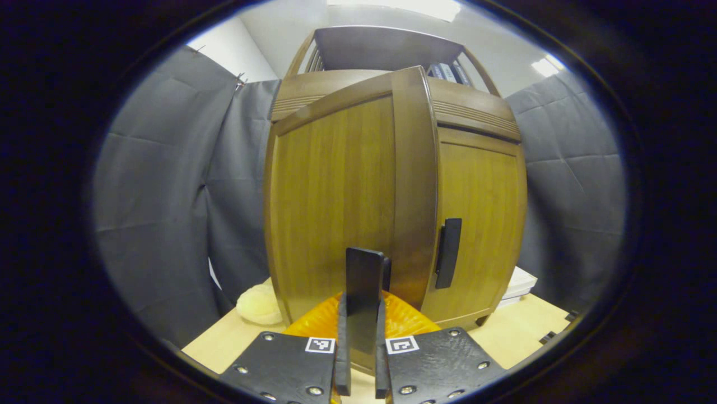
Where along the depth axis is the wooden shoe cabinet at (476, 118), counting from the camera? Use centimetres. about 28.7 centimetres
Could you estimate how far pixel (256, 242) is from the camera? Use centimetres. about 87.8 centimetres
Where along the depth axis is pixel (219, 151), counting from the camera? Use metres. about 0.788 metres
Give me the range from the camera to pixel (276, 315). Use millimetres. about 433 millimetres
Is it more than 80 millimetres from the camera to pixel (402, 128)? yep
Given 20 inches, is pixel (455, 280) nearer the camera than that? yep
